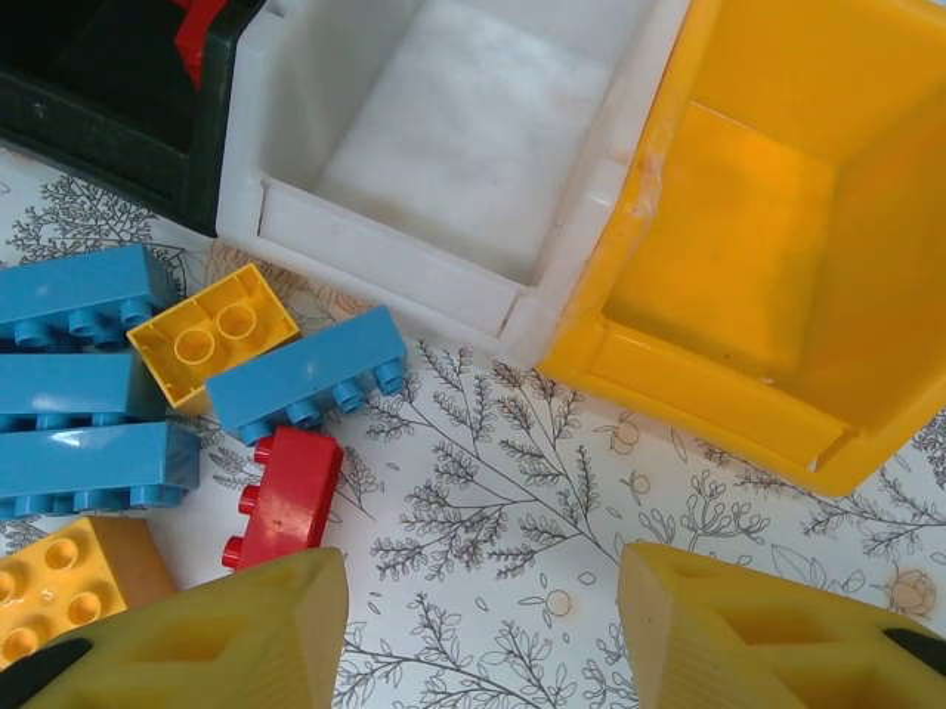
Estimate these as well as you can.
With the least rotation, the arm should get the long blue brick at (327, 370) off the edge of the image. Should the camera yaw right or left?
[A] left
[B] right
[B] right

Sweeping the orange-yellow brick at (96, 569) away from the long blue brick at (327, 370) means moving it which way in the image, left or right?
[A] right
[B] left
[B] left

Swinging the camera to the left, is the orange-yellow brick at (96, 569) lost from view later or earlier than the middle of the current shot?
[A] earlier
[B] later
[B] later

